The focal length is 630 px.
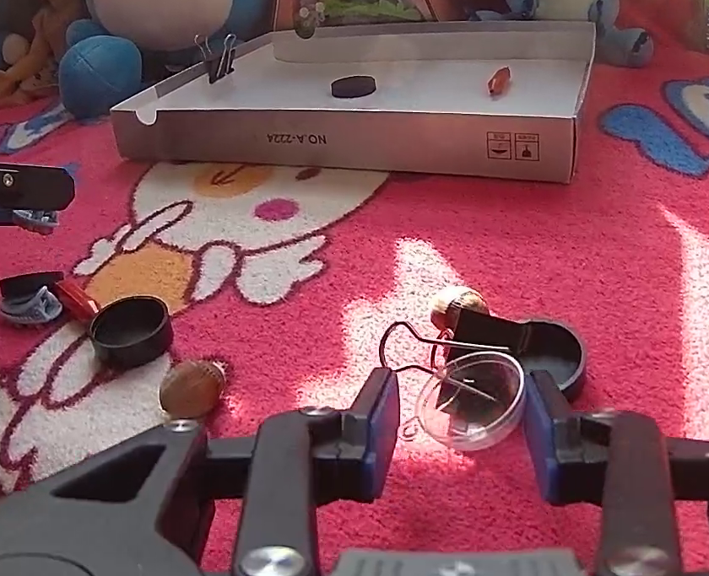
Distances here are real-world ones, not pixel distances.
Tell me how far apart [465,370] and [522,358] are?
0.023 meters

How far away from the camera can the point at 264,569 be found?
0.061m

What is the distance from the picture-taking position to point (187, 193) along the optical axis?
343 mm

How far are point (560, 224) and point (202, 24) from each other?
0.422 meters

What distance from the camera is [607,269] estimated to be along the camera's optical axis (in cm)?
23.3

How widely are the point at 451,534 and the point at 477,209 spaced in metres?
0.170

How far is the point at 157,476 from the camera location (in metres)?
0.079

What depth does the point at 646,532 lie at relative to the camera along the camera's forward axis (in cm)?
6.0

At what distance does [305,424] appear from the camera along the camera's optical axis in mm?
97

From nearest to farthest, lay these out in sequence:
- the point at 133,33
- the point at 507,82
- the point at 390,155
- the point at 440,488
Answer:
the point at 440,488 < the point at 390,155 < the point at 507,82 < the point at 133,33

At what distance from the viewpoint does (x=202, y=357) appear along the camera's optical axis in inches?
8.92

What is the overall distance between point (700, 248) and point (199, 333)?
0.668 feet

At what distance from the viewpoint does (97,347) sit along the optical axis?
223mm

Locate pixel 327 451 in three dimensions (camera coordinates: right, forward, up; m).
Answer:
(-0.005, 0.098, -0.026)

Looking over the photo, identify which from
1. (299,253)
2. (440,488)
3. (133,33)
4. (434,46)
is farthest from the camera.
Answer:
(133,33)

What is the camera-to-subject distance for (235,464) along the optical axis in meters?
0.093

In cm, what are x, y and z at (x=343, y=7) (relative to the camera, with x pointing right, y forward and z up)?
(-1.6, 52.6, 25.0)

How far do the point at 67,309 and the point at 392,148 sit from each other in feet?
0.589

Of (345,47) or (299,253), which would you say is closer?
(299,253)

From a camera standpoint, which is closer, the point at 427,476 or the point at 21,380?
the point at 427,476

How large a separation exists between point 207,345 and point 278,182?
0.434 feet

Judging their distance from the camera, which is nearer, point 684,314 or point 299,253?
point 684,314

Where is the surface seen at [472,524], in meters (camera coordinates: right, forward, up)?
(0.028, 0.153, -0.062)
